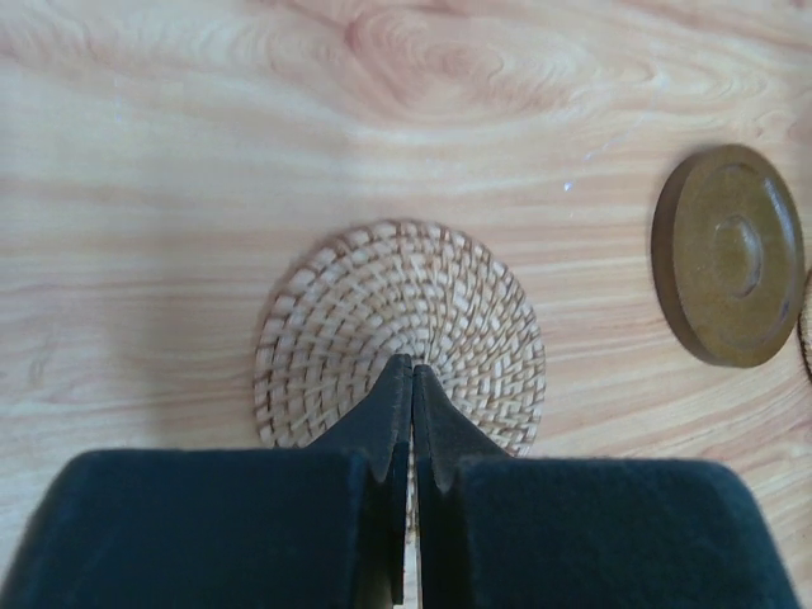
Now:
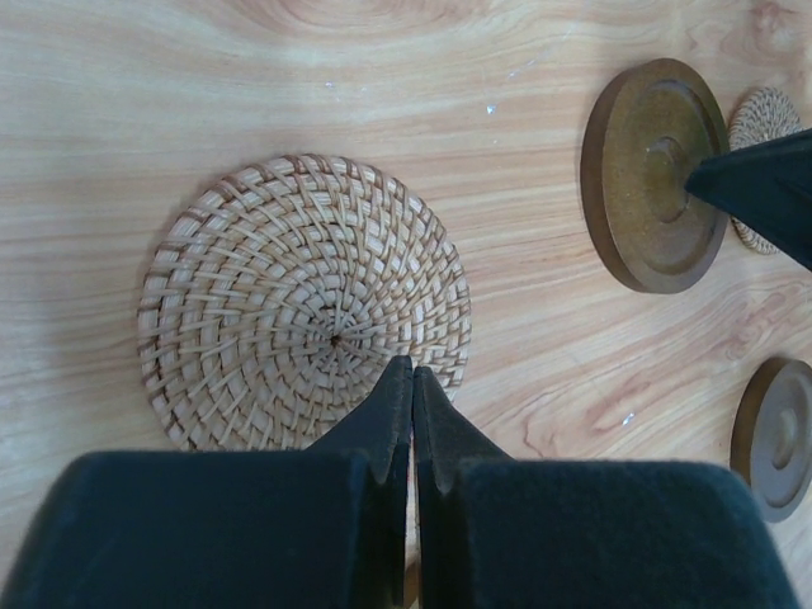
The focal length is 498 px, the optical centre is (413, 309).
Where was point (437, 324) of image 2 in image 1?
[513, 380]
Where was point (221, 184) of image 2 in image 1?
[335, 242]
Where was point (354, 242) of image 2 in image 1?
[443, 300]
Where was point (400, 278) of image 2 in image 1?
[482, 335]
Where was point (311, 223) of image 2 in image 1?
[407, 280]
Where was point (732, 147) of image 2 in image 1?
[803, 228]
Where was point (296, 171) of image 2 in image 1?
[397, 234]
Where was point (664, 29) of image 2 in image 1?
[730, 118]
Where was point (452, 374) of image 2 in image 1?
[526, 431]
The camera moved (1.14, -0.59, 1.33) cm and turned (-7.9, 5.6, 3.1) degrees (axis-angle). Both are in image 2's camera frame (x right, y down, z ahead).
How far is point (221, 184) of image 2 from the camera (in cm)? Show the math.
In image 1: (335, 242)
Lens distortion: small
Corrected for the turn = (335, 242) rotated by (7.9, -5.6, -3.1) degrees = (275, 174)
Parallax in x = 275 − 221 = 54 px
Pixels from centre = 275 − 413 = -138 px
Depth = (focal length × move right − pixels from centre × move ahead) / parallax = (498 × 1.14 − (-138) × 1.33) / 54 = (567.72 − (-183.54)) / 54 = 751.26 / 54 = 13.9 cm
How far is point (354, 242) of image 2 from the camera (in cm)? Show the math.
In image 1: (443, 300)
Lens distortion: small
Corrected for the turn = (443, 300) rotated by (7.9, -5.6, -3.1) degrees = (392, 230)
Parallax in x = 392 − 354 = 38 px
Pixels from centre = 392 − 413 = -21 px
Depth = (focal length × move right − pixels from centre × move ahead) / parallax = (498 × 1.14 − (-21) × 1.33) / 38 = (567.72 − (-27.93)) / 38 = 595.65 / 38 = 15.7 cm
